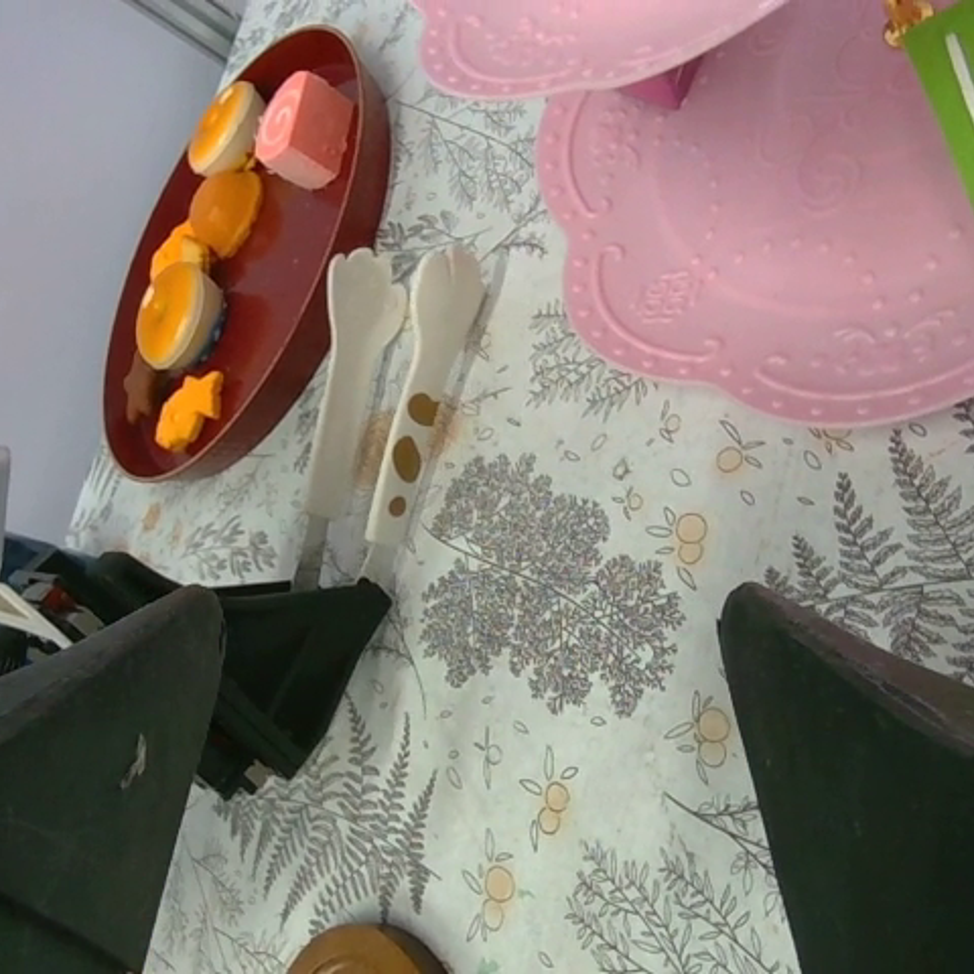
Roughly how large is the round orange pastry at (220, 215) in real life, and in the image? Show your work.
Real size ≈ 5.3 cm
Edges: (206, 244), (242, 171)
Apparent size = √((242 - 206)² + (244 - 171)²) = 81 px
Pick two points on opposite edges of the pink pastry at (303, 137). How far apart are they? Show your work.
Real size ≈ 5.8 cm
Edges: (283, 178), (329, 86)
Apparent size = √((329 - 283)² + (178 - 86)²) = 103 px
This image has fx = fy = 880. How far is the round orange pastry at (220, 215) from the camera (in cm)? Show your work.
Depth = focal length × real size / apparent size = 880 × 5.3 / 81 = 57.6 cm
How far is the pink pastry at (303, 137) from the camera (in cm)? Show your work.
Depth = focal length × real size / apparent size = 880 × 5.8 / 103 = 49.6 cm
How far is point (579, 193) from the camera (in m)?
0.330
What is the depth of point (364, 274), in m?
0.394
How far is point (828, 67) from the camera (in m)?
0.278
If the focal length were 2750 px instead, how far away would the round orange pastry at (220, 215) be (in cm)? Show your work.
Depth = focal length × real size / apparent size = 2750 × 5.3 / 81 = 179.9 cm
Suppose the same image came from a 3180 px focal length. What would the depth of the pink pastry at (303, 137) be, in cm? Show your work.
Depth = focal length × real size / apparent size = 3180 × 5.8 / 103 = 179.1 cm
